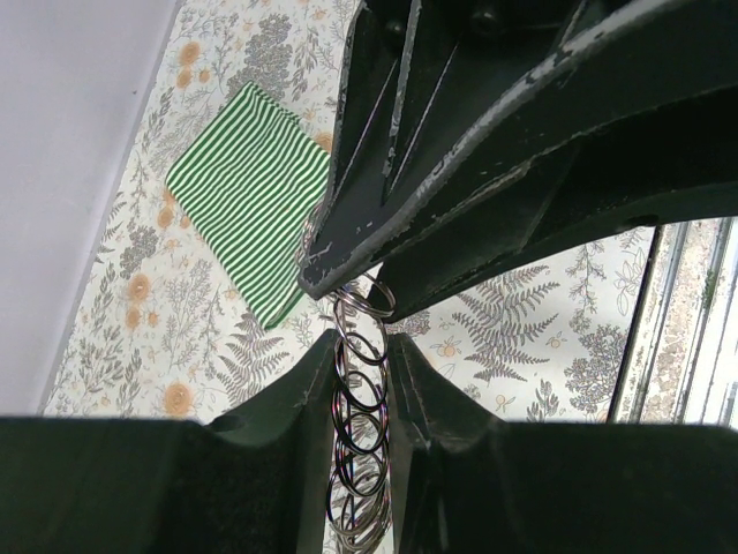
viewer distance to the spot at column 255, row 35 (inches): 25
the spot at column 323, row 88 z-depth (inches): 22
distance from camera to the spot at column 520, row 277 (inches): 17
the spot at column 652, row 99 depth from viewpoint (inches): 3
